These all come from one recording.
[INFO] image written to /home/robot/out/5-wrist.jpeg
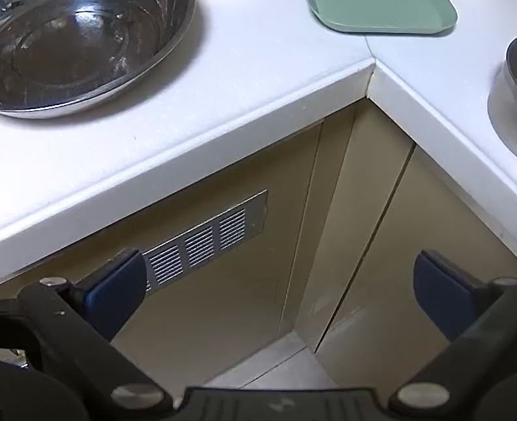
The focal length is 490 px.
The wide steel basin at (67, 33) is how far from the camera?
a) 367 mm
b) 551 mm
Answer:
a
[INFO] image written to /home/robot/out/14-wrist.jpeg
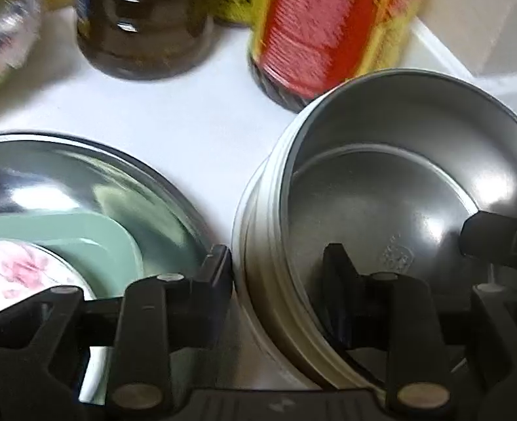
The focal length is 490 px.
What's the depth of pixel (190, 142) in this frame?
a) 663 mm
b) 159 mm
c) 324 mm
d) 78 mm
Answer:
c
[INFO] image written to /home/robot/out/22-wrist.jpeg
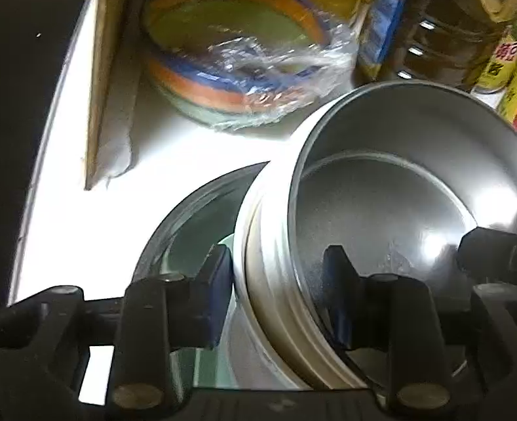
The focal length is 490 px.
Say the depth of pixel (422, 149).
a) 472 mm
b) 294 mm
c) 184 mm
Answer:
c
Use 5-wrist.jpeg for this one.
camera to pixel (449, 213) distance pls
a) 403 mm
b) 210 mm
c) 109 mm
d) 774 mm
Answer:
a
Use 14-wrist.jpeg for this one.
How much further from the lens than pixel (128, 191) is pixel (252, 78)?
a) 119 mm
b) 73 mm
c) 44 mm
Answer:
a
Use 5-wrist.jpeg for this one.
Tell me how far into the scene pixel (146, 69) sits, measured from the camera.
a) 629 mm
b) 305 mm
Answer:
b
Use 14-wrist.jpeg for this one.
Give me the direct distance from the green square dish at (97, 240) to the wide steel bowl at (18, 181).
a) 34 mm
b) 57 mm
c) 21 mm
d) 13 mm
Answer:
b
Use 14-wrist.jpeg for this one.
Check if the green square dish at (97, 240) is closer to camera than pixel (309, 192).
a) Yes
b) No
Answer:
b
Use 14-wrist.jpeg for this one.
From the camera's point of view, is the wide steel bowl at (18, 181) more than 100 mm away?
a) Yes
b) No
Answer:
a
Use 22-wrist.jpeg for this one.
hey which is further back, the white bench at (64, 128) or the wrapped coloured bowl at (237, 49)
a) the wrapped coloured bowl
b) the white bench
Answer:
b
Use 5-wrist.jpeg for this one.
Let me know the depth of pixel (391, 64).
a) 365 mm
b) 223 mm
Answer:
a
